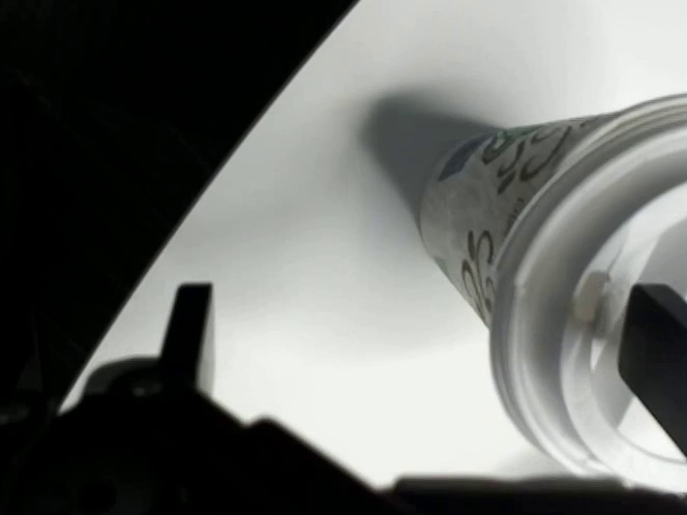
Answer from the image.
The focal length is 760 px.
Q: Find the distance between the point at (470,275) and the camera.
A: 214 millimetres.
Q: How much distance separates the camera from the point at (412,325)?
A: 289 millimetres.
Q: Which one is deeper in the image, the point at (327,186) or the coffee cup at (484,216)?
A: The point at (327,186).
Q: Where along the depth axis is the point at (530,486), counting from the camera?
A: 101 millimetres.
